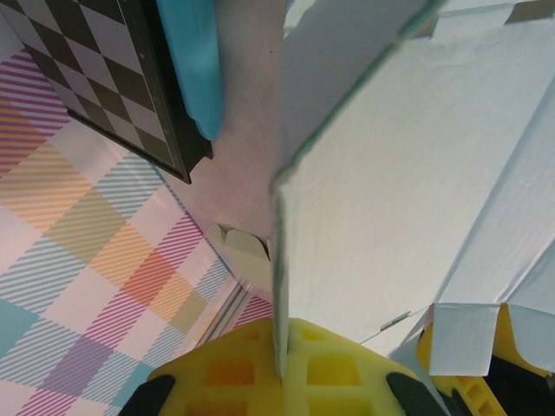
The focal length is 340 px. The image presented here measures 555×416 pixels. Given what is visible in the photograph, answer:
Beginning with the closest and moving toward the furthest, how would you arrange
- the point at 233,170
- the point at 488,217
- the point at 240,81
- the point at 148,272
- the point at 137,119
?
the point at 488,217 < the point at 240,81 < the point at 137,119 < the point at 233,170 < the point at 148,272

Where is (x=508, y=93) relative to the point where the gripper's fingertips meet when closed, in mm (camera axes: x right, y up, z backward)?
(75, 73, -17)

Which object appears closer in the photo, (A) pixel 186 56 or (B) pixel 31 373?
(A) pixel 186 56

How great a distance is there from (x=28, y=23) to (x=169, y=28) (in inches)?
6.60

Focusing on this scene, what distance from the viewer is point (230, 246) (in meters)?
0.556

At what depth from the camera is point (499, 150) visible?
0.404 ft

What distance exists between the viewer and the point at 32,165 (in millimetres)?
403

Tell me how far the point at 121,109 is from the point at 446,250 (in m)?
0.295

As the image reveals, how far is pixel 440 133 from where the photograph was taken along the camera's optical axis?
11.7 centimetres

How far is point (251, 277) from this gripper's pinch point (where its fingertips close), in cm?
55.4

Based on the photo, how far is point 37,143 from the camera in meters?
0.400

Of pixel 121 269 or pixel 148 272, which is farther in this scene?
pixel 148 272

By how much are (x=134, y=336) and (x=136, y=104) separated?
1.652 ft

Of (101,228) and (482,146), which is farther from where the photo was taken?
(101,228)

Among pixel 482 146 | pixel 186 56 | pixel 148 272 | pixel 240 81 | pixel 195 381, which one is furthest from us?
pixel 148 272

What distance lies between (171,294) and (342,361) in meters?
0.672

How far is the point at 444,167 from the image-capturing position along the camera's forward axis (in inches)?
4.95

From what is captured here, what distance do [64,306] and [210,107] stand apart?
16.26 inches

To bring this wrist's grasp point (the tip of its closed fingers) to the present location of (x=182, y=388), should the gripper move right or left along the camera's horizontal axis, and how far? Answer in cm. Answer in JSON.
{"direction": "left", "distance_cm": 1.8}

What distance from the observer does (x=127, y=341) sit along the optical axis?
631 mm

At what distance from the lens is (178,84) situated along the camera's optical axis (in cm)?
25.9

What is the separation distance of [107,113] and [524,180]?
1.142 feet

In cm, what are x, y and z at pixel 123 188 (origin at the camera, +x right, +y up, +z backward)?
(-22.8, 3.2, -51.7)

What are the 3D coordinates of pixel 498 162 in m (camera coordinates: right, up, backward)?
(0.084, 0.017, -0.126)

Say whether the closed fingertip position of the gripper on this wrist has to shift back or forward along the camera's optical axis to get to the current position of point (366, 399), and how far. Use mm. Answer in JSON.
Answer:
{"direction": "back", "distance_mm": 35}

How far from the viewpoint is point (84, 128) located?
17.29 inches

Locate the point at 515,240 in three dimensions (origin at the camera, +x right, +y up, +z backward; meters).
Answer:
(0.108, -0.014, -0.151)
